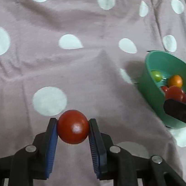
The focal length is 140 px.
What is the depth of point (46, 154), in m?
0.073
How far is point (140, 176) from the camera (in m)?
0.061
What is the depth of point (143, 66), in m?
0.374
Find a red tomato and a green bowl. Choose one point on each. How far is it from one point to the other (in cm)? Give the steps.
Red tomato: at (73, 129), depth ≈ 10.2 cm
Green bowl: at (149, 75), depth ≈ 23.5 cm
Offset across the image ≈ 15.2 cm
Depth offset = 23.5 - 10.2 = 13.3 cm
Distance = sqrt(offset across the image^2 + depth offset^2) = sqrt(15.2^2 + 13.3^2) = 20.2 cm
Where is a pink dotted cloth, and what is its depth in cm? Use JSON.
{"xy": [29, 34], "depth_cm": 31.1}
